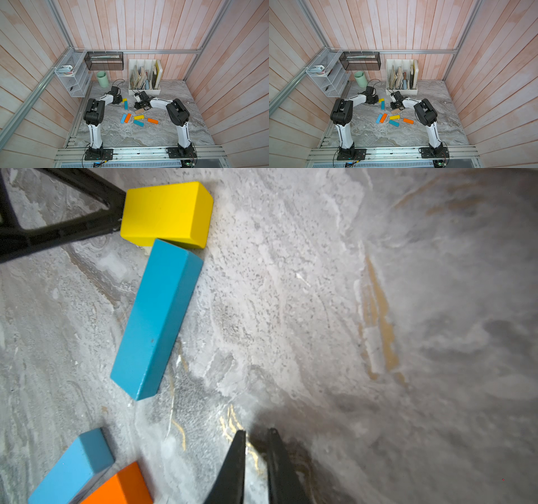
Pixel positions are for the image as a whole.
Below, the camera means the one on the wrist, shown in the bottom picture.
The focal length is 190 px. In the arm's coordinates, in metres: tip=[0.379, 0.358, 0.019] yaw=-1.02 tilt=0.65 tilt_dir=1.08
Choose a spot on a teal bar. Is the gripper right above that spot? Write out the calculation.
Teal bar: pixel (155, 319)
Spot straight below the gripper: (262, 436)
Offset right in the image ≈ -0.059 m
Offset up in the image ≈ 0.059 m
Image right, in the arm's axes = (cos(yaw), sin(yaw)) = (cos(-1.02), sin(-1.02)) = (0.523, -0.852)
Image up, in the arm's axes = (-sin(yaw), cos(yaw)) = (0.852, 0.523)
Move = offset right × image right + offset up × image up = -0.059 × (0.523, -0.852) + 0.059 × (0.852, 0.523) = (0.019, 0.081) m
Target = tip + move = (0.379, 0.358) + (0.019, 0.081) = (0.398, 0.439) m
Length of the move = √(0.019² + 0.081²) = 0.083 m
Lined up (within 0.02 m)? 0.083 ≥ 0.02, so no
